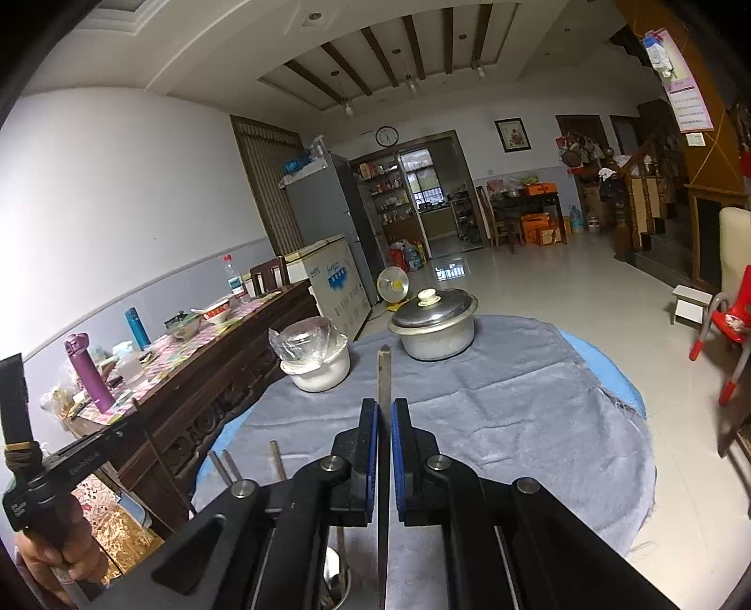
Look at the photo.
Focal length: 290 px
<question>What does the aluminium pot located at (x=434, y=327) measure across?</question>
<answer>8.1 in</answer>
<question>Along the viewing direction, how far away is the white pot located at (x=319, y=380)?</question>
<answer>26.3 in</answer>
<question>how far away is the aluminium pot located at (x=434, y=327) from the camera in this shot</question>
<answer>23.9 in</answer>
